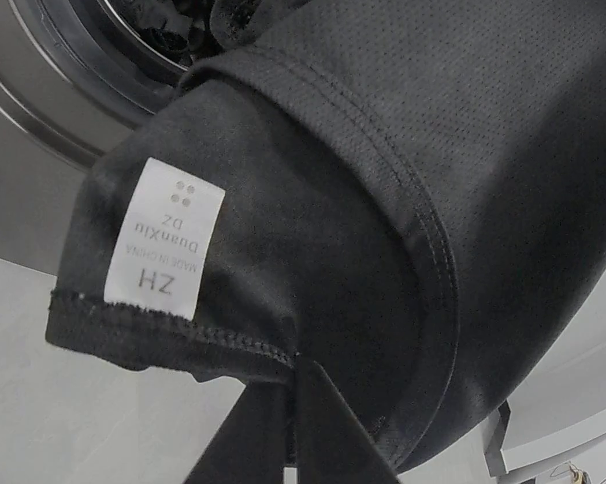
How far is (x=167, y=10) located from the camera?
25.5cm

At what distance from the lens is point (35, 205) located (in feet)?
0.720

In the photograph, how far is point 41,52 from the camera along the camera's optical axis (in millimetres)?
123

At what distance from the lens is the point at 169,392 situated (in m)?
0.400

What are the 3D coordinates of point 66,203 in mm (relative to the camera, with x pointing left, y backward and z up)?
(219, -229, 30)

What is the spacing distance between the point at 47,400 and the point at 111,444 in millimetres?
96

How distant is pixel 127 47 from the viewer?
0.185 m

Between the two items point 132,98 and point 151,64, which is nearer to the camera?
point 132,98

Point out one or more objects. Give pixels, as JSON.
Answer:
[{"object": "white label", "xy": [162, 250]}]

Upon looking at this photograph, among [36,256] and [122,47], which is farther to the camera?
[36,256]

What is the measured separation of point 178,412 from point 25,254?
0.990 feet

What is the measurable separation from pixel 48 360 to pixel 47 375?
0.062 ft

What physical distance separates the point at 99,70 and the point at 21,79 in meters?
0.057

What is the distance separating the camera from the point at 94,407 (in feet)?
1.005

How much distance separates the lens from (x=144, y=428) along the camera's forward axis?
344 mm

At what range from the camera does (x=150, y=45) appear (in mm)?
212

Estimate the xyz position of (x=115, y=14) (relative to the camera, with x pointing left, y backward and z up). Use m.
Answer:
(0.152, -0.173, 0.182)
